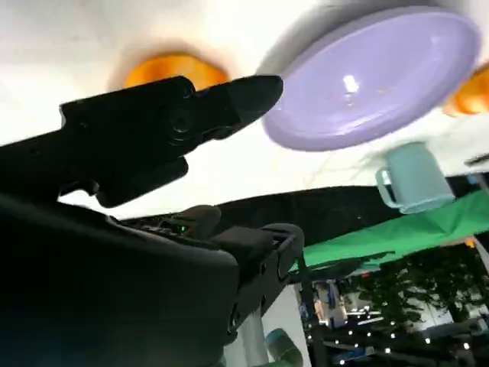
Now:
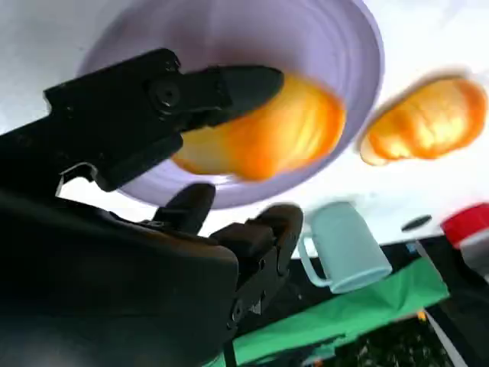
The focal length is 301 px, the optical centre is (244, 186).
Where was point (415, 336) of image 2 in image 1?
[458, 262]
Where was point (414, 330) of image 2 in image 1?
[459, 257]
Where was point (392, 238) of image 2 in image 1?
[454, 172]
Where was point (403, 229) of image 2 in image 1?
[466, 164]
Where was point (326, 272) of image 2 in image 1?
[397, 197]
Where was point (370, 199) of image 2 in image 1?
[442, 139]
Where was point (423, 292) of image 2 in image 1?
[476, 219]
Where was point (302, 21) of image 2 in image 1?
[421, 28]
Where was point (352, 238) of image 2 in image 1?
[422, 172]
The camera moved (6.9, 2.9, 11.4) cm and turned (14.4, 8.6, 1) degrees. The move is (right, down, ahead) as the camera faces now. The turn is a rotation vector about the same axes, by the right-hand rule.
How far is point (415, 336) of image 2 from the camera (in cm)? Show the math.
Match in image 1: (458, 262)
Lens distortion: small
Corrected for the turn = (458, 262) rotated by (-14.4, -8.6, -1) degrees = (414, 335)
Shift in x = 414 - 415 = -1 px, too small to triangulate
Depth ≈ 346.1 cm
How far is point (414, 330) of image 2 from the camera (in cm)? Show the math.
Match in image 1: (459, 257)
Lens distortion: small
Corrected for the turn = (459, 257) rotated by (-14.4, -8.6, -1) degrees = (414, 329)
Shift in y = 329 - 330 = -1 px, too small to triangulate
Depth ≈ 348.2 cm
